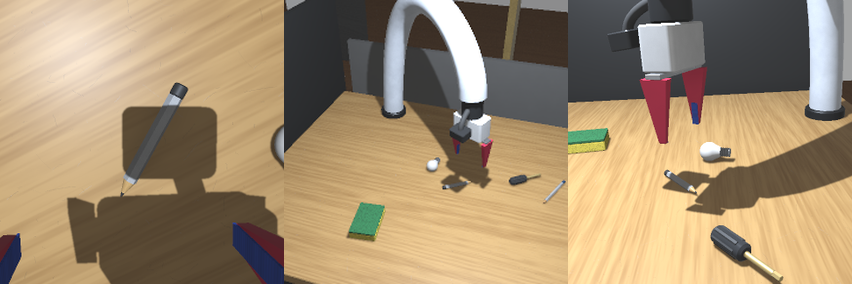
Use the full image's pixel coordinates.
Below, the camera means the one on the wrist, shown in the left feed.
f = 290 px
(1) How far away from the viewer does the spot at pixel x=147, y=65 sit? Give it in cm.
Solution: 20.4 cm
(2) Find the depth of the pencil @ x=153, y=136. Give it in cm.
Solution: 20.4 cm
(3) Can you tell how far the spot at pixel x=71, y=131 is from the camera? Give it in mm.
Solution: 206 mm
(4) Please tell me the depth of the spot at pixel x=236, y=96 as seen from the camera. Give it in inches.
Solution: 8.5 in
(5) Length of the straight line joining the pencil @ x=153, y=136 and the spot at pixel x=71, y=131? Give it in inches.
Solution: 2.3 in
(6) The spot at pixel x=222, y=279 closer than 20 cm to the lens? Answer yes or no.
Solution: no
